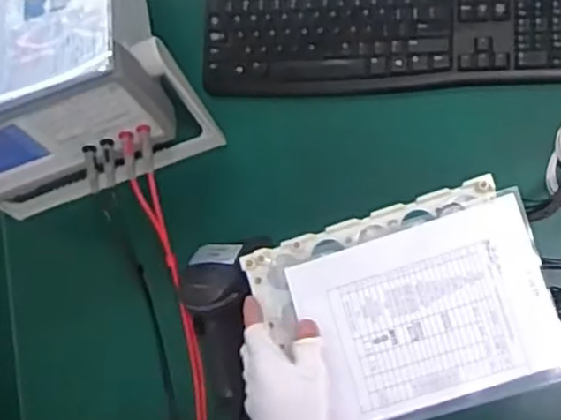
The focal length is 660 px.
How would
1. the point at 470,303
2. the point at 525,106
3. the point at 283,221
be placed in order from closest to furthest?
the point at 470,303
the point at 525,106
the point at 283,221

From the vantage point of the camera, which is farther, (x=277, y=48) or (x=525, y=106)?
(x=277, y=48)

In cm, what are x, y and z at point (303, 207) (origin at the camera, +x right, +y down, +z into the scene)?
(3.2, -0.1, 79.5)

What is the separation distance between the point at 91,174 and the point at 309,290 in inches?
10.78

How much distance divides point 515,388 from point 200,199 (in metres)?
0.442

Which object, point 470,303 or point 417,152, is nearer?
point 470,303

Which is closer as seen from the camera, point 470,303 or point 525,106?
point 470,303

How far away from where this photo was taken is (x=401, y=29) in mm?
758

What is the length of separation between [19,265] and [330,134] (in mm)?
401

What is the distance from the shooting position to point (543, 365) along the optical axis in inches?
19.86

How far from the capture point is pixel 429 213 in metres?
0.574

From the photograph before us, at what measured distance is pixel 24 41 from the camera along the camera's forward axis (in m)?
0.712

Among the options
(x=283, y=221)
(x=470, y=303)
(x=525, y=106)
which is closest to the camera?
(x=470, y=303)

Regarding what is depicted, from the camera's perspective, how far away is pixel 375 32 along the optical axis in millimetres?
769

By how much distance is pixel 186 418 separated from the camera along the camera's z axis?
2.375 ft

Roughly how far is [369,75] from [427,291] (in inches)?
11.97

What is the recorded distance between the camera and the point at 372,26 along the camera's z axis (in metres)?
0.771

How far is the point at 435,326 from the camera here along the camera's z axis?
0.545m

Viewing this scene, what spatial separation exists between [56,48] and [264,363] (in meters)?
0.366

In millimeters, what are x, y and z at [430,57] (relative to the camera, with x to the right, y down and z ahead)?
(172, -170, 742)

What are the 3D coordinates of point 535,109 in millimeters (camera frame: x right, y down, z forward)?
(282, -112, 703)

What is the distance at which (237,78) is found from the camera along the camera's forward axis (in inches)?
32.00

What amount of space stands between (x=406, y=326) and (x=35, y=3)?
0.482 m
